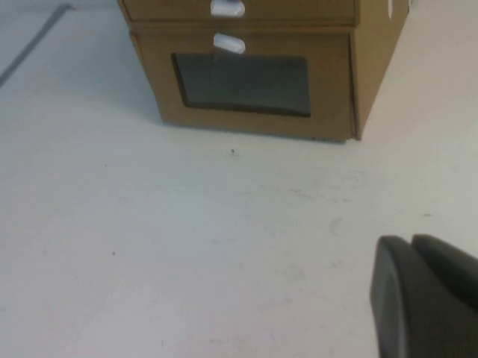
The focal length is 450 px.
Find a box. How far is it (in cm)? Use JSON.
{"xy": [291, 68], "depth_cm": 49.0}
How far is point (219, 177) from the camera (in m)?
0.557
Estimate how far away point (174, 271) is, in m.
0.474
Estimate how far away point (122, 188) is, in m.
0.591
